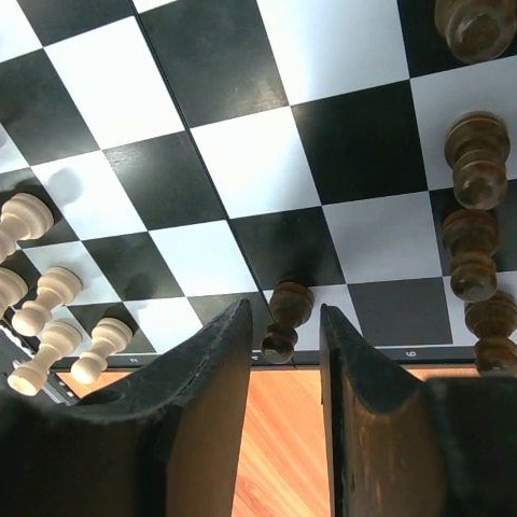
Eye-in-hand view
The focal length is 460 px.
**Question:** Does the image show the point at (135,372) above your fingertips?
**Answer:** No.

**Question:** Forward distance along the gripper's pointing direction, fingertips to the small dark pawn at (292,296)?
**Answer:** About 0.4 inches, forward only.

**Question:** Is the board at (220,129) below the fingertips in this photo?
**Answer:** No.

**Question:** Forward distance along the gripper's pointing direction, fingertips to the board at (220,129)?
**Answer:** About 1.2 inches, forward only.

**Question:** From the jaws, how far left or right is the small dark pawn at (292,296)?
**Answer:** It's 0.1 inches right.

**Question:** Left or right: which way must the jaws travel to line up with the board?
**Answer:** Hmm, left.

